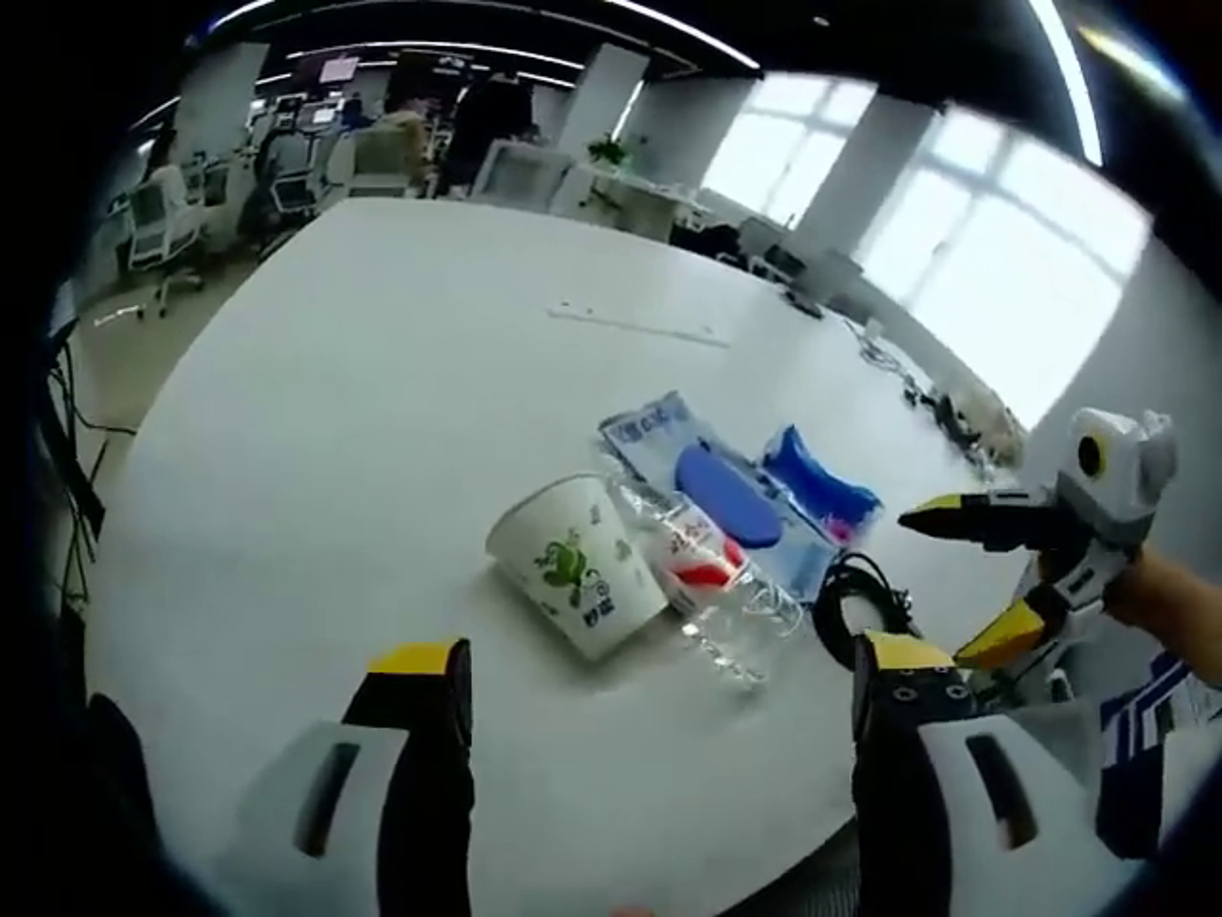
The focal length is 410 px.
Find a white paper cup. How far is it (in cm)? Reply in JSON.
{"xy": [562, 545], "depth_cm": 18.4}
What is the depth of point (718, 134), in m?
3.334
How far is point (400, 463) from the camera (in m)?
0.239
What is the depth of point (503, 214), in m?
0.739
